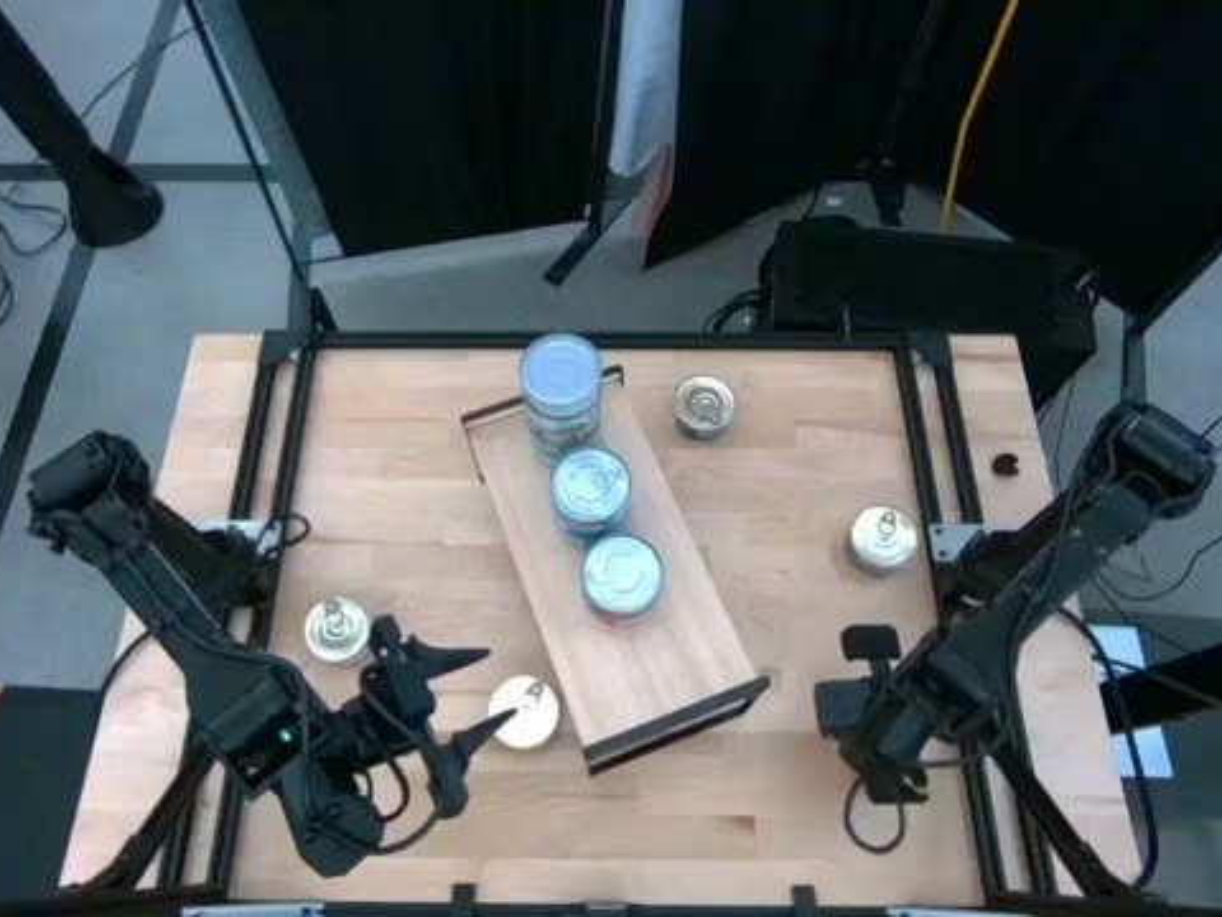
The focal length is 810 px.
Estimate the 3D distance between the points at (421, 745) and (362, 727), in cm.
5.6
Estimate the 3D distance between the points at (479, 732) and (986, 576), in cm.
57.4
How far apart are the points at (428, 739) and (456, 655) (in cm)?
8.1
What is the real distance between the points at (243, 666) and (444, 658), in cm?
18.0
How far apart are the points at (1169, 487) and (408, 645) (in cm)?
67.2
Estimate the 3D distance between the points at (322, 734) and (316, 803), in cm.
6.0
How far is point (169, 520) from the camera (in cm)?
78.4
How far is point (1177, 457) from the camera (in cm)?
67.1
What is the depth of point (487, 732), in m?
0.713
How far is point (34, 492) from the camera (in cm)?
66.9
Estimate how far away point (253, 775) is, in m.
0.611
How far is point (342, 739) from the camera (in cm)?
66.2
